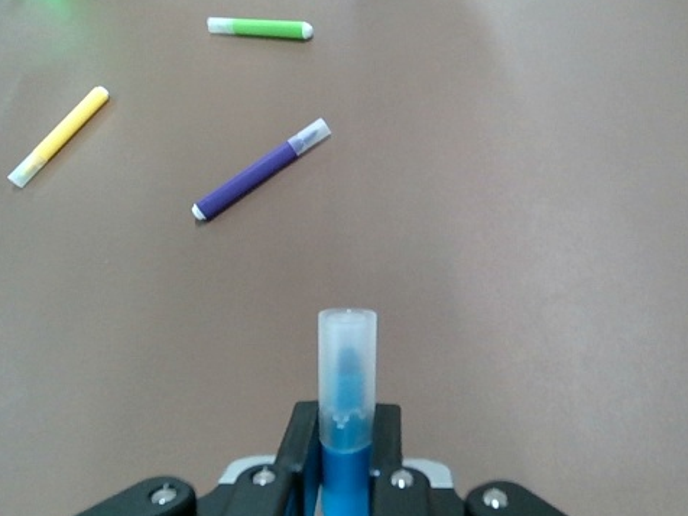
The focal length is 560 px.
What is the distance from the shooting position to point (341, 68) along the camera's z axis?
1.706ft

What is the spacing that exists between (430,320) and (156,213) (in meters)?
0.264

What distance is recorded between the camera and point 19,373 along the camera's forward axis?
44.3 cm

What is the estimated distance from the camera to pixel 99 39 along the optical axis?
68.5 centimetres

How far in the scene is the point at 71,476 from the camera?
0.382m

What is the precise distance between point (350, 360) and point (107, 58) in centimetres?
63.1

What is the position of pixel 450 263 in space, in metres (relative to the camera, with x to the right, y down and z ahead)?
(0.072, 0.004, 0.376)

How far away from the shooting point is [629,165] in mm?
372

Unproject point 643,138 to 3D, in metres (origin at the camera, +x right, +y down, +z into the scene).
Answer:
(0.214, -0.085, 0.379)

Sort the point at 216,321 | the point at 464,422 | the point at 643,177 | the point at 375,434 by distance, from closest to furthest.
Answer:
1. the point at 375,434
2. the point at 464,422
3. the point at 643,177
4. the point at 216,321

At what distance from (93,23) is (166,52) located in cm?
16.0

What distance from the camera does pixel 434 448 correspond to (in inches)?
12.51

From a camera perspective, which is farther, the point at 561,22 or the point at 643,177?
the point at 561,22

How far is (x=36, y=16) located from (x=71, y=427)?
61.6cm

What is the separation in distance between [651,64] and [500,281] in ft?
0.730

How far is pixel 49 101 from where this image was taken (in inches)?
25.18

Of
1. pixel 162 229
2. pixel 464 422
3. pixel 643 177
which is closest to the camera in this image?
pixel 464 422

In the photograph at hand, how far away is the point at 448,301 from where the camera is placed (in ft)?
1.187

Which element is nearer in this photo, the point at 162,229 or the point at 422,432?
the point at 422,432

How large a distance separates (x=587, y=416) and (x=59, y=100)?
2.024 ft

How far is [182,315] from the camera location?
0.423m

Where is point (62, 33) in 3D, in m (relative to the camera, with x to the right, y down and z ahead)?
(-0.353, -0.283, 0.718)

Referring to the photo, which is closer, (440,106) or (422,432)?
(422,432)
